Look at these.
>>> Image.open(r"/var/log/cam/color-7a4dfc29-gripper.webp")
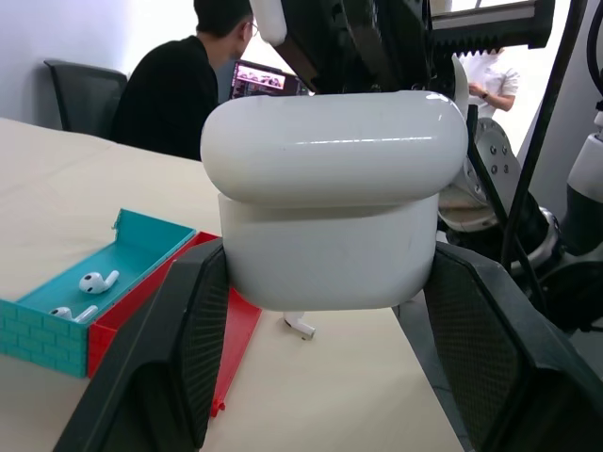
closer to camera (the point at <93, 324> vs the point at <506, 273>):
point at <506, 273>
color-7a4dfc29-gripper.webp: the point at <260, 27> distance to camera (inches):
4.0
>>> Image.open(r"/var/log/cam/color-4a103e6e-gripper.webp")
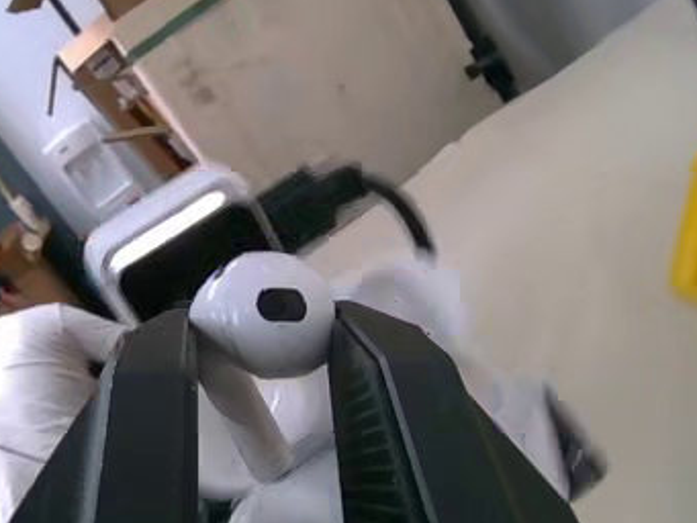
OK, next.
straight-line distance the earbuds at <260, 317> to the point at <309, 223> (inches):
5.3
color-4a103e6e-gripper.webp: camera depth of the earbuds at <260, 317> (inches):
3.9
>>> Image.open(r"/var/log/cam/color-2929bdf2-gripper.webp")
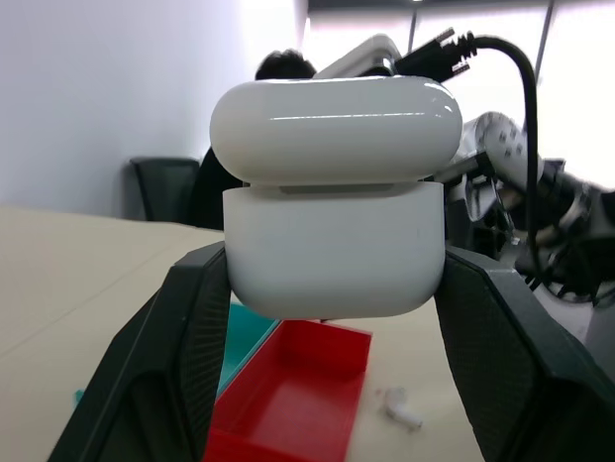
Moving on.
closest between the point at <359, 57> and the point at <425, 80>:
point at <425, 80>
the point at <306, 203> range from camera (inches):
3.4
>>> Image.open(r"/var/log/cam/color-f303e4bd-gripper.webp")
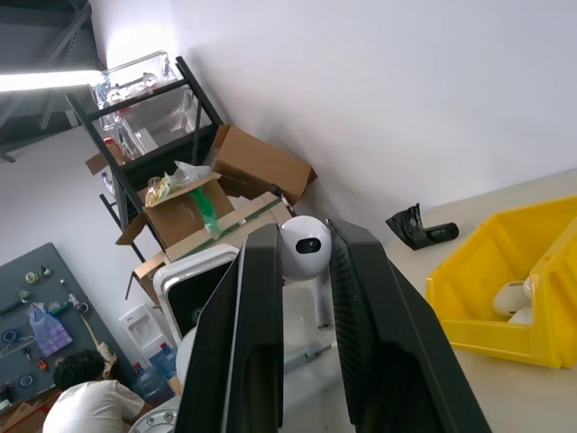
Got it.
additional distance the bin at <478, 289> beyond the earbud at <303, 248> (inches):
12.0
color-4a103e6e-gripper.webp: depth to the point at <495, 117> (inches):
34.8
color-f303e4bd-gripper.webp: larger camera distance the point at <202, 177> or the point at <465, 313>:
point at <202, 177>
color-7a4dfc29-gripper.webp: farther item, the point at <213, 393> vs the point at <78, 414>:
point at <213, 393>
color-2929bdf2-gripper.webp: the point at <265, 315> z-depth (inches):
3.7
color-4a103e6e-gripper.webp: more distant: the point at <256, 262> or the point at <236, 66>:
point at <236, 66>
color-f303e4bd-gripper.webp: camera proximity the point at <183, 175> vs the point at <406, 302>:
point at <406, 302>
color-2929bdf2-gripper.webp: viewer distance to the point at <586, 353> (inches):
2.4
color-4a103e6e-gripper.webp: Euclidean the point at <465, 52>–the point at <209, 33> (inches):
13.5
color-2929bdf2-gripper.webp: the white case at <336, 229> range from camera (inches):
3.4
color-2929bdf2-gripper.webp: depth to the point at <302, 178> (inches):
3.2
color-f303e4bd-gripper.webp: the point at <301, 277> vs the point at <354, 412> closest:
point at <354, 412>
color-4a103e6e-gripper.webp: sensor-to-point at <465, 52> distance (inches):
44.1
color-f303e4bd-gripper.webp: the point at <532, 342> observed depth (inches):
11.1
